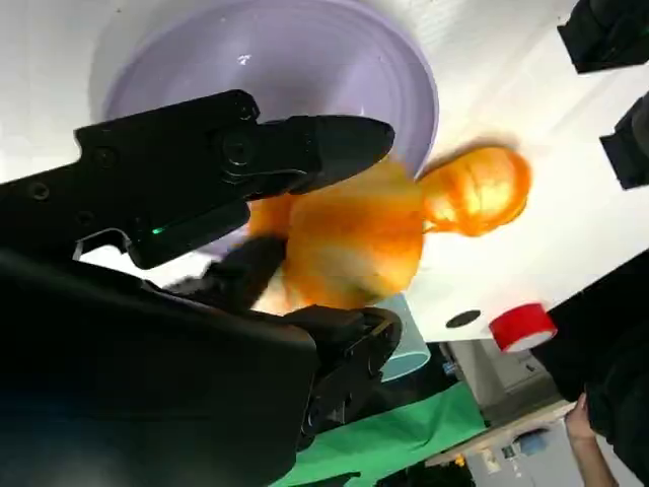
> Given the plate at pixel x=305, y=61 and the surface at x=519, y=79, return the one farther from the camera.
The farther one is the surface at x=519, y=79.
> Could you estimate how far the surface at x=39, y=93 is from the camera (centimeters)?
The depth is 19.5 cm.
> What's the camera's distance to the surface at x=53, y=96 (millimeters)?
Estimated at 197 mm.
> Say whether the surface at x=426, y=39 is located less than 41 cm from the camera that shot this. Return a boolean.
true
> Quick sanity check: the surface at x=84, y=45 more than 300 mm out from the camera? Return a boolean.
false
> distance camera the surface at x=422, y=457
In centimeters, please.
Approximately 105.8 cm.
